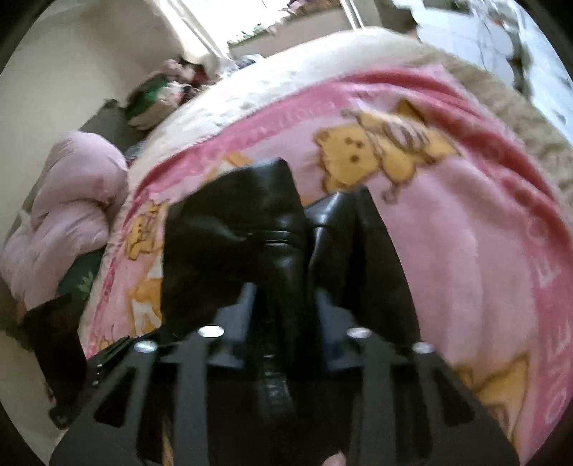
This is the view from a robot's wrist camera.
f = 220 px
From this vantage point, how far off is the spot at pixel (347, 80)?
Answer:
about 16.6 inches
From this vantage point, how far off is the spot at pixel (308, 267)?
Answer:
about 4.6 inches
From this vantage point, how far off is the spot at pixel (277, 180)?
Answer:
about 5.4 inches
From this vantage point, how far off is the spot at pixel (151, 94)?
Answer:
about 53.4 inches
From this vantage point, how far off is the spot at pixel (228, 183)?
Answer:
about 5.8 inches
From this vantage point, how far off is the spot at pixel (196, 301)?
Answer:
about 5.5 inches
